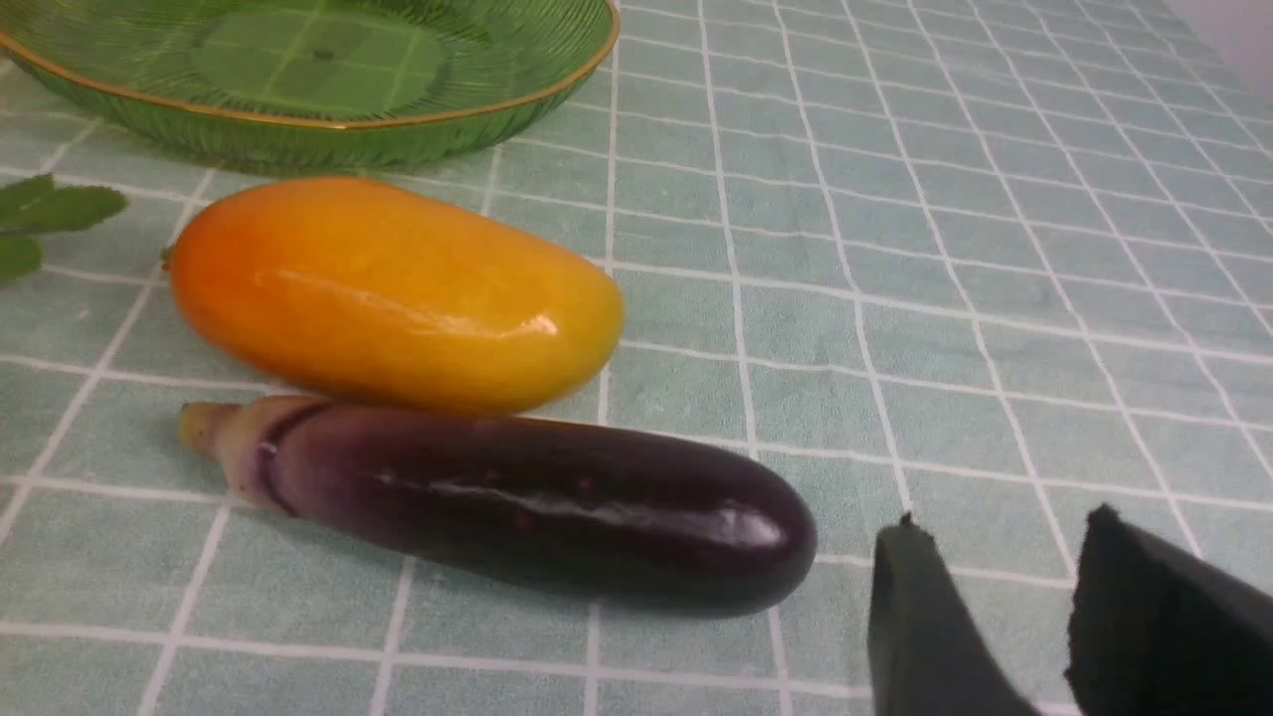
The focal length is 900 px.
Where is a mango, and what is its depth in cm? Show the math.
Position in the image: (382, 296)
Edges: (180, 234), (603, 365)
Size in pixels = √((603 − 180)² + (365 − 234)²) = 443 px
True size ≈ 11.5 cm
Distance = focal length × true size ÷ size in pixels = 900 × 11.5 ÷ 443 = 23.4 cm
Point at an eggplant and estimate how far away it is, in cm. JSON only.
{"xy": [634, 518], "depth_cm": 20.0}
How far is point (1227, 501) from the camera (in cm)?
29.9
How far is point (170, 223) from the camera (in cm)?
30.4
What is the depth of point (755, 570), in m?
0.21
